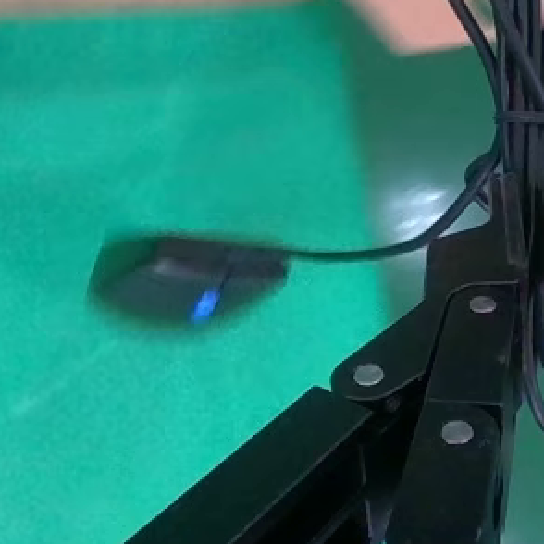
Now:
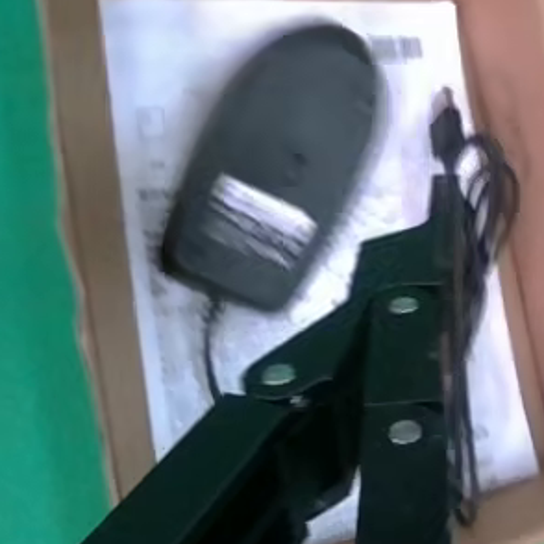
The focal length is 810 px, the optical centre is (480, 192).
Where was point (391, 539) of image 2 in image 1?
on the gripper
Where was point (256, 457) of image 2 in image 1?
on the gripper
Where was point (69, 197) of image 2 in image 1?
out of view
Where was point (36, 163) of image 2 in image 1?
out of view
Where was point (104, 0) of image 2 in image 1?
out of view
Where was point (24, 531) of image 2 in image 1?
out of view
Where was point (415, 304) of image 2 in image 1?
on the gripper
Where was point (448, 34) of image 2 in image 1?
out of view
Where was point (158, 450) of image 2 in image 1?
out of view
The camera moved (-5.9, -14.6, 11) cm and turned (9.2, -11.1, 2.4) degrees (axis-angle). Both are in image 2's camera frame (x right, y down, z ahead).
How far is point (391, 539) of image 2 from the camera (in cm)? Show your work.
Match in image 1: it moves with the camera, so can't triangulate
Depth ≈ 7.2 cm
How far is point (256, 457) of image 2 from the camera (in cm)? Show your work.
Match in image 1: it moves with the camera, so can't triangulate
Depth ≈ 8.3 cm
